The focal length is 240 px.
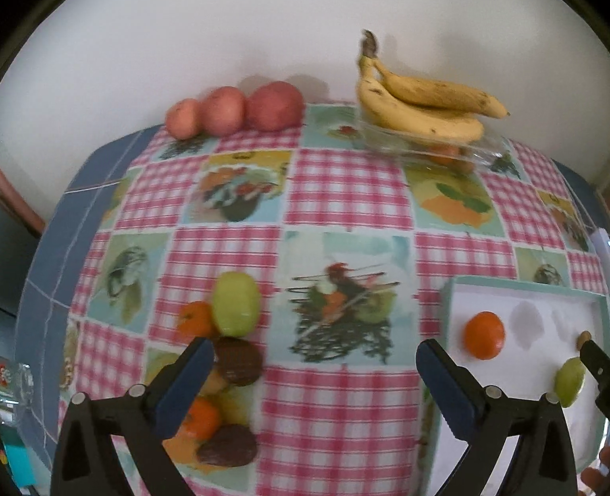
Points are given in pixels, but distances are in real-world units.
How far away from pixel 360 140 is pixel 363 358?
260mm

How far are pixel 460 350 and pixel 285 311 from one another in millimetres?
152

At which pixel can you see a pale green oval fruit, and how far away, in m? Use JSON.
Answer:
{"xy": [235, 303], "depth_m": 0.164}

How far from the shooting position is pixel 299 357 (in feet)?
0.57

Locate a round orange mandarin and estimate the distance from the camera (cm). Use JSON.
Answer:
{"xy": [484, 335], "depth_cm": 13.5}

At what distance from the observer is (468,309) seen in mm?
173

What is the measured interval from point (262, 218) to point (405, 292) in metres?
0.15

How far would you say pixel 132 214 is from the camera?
10.39 inches

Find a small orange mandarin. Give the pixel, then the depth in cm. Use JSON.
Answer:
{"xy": [195, 319], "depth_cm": 16.6}

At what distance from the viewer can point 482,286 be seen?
0.548ft

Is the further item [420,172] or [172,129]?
[172,129]

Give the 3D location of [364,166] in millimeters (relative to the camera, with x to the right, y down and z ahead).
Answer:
(67, -93, 262)

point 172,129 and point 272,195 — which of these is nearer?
point 272,195

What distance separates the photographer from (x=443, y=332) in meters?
0.15

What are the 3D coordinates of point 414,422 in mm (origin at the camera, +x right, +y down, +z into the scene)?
(84, 132, 137)

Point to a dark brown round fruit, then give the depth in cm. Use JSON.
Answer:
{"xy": [239, 361], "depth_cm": 14.9}

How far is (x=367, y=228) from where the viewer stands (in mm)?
218

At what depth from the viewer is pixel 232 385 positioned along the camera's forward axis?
164mm

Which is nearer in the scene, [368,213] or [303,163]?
[368,213]

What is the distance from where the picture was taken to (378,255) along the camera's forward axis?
207mm

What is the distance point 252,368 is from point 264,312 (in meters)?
0.05
